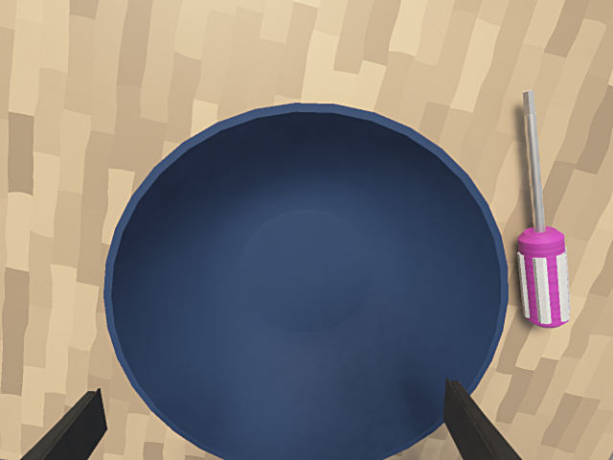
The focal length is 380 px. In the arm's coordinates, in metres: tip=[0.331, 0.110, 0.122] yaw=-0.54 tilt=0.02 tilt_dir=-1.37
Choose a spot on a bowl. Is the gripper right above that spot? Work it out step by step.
Bowl: at (305, 286)
Spot straight below the gripper: (283, 288)
Offset right in the picture ≈ 0.011 m
Offset up in the picture ≈ 0.001 m
Picture right, in the arm's axes = (cos(yaw), sin(yaw)) = (cos(-0.54), sin(-0.54)) = (0.858, -0.514)
Picture up, in the arm's axes = (-sin(yaw), cos(yaw)) = (0.514, 0.858)
Move = offset right × picture right + offset up × picture up = 0.011 × (0.858, -0.514) + 0.001 × (0.514, 0.858) = (0.010, -0.005) m
Goal = tip + move = (0.331, 0.110) + (0.010, -0.005) = (0.341, 0.105) m
Length of the move = √(0.010² + (-0.005)²) = 0.011 m
Lined up (within 0.02 m)? 0.011 < 0.02, so yes
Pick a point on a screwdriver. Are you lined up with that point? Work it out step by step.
Screwdriver: at (541, 245)
Spot straight below the gripper: (283, 288)
Offset right in the picture ≈ 0.121 m
Offset up in the picture ≈ 0.024 m
Picture right, in the arm's axes = (cos(yaw), sin(yaw)) = (cos(-0.54), sin(-0.54)) = (0.858, -0.514)
Picture up, in the arm's axes = (-sin(yaw), cos(yaw)) = (0.514, 0.858)
Move = offset right × picture right + offset up × picture up = 0.121 × (0.858, -0.514) + 0.024 × (0.514, 0.858) = (0.116, -0.042) m
Goal = tip + move = (0.331, 0.110) + (0.116, -0.042) = (0.447, 0.068) m
Length of the move = √(0.116² + (-0.042)²) = 0.123 m
Lined up (within 0.02 m)? 0.123 ≥ 0.02, so no
